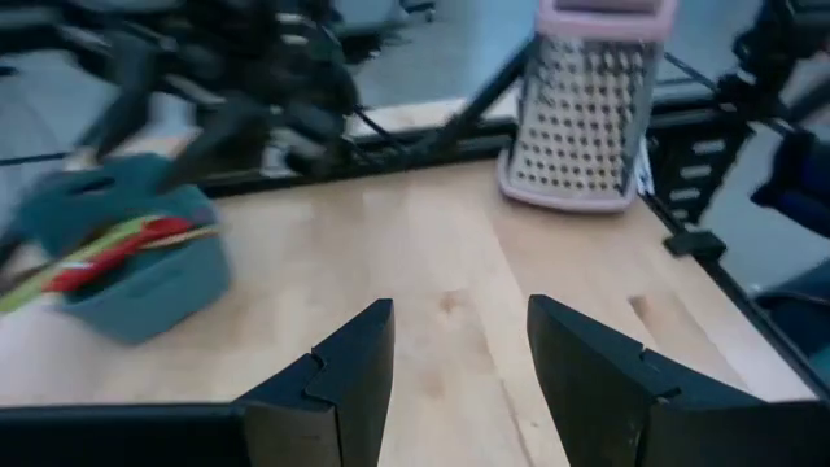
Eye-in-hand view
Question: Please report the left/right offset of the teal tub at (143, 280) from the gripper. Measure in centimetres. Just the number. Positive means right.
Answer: -23.6

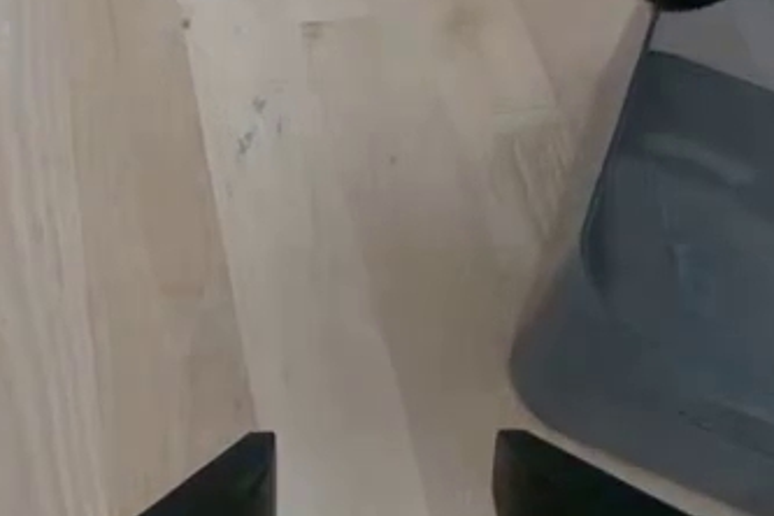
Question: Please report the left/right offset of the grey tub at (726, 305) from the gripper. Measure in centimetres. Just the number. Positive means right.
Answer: 13.1

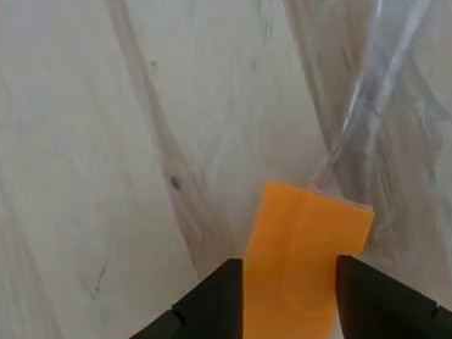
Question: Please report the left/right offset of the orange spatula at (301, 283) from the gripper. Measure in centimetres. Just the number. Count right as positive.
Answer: 0.5

